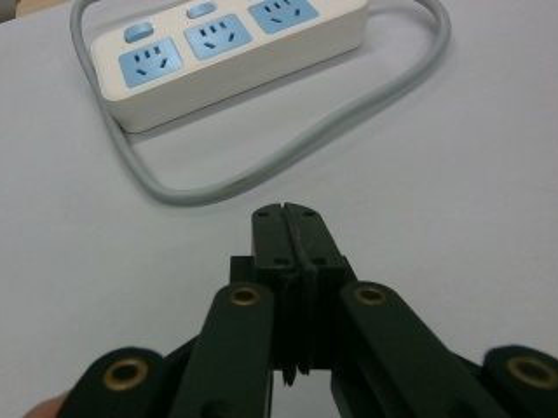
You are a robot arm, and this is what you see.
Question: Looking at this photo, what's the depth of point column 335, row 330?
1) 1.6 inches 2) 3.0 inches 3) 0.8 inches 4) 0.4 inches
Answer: 2

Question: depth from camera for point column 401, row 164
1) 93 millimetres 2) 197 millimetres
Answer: 2

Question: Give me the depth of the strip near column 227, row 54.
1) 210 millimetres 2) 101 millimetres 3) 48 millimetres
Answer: 1

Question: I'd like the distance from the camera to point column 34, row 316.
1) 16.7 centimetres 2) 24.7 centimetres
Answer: 1

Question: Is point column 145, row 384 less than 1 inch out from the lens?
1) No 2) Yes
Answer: 1

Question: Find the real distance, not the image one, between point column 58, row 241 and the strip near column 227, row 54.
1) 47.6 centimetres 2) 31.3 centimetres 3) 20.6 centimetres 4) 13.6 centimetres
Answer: 4

